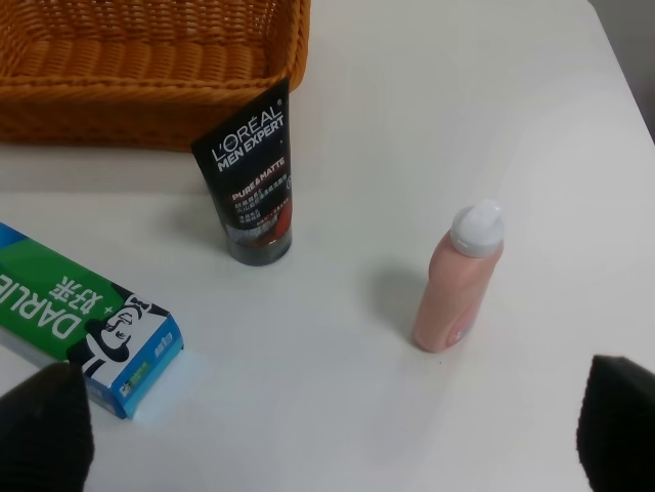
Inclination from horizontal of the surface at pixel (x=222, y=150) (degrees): 74
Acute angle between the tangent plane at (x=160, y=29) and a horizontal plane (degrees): 71
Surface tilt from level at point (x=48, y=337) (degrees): 2
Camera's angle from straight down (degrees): 37
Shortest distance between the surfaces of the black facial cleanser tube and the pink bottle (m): 0.107
